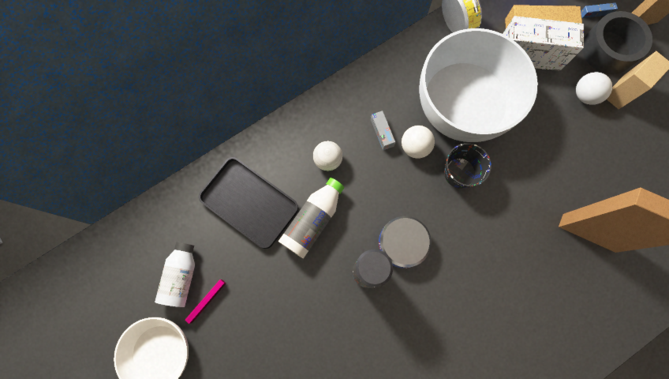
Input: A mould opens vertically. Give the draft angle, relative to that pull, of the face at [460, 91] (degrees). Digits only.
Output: 90
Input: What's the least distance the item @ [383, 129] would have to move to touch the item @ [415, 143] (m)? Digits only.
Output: 0.010
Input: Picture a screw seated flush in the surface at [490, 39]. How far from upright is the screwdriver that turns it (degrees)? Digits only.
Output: 87
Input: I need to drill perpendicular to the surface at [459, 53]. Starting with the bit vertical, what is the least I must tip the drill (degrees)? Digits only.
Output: 73
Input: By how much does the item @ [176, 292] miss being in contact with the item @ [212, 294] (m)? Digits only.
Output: 0.014
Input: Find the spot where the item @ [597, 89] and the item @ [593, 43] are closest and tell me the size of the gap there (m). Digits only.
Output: 0.030
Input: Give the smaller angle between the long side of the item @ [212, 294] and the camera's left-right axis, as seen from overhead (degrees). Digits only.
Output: 51
